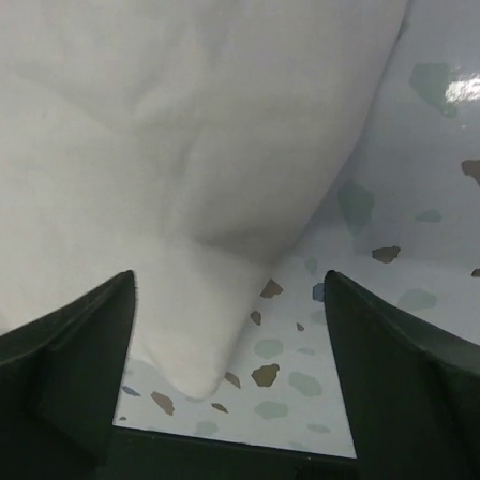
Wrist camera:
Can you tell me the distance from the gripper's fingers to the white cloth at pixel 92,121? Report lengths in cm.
8.0 cm.
